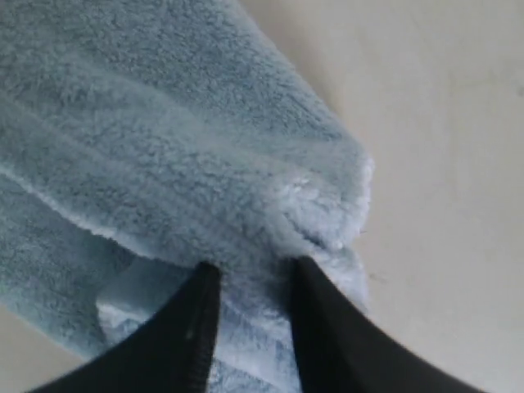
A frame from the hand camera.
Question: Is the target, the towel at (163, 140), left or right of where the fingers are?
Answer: left

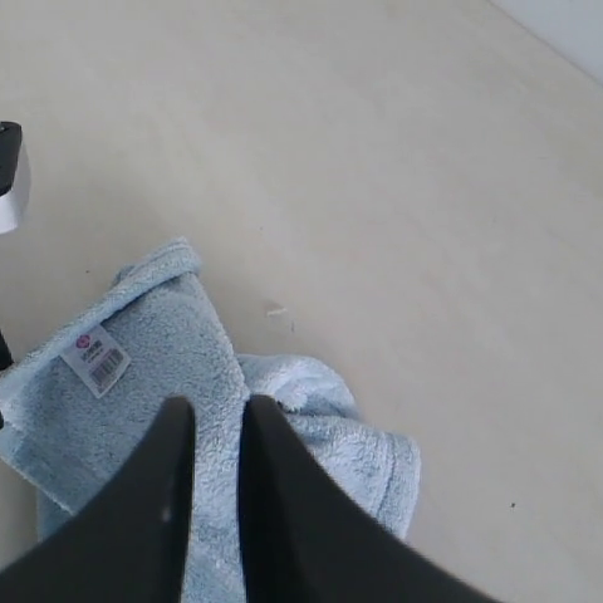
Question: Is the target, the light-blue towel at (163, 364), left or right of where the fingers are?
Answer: left

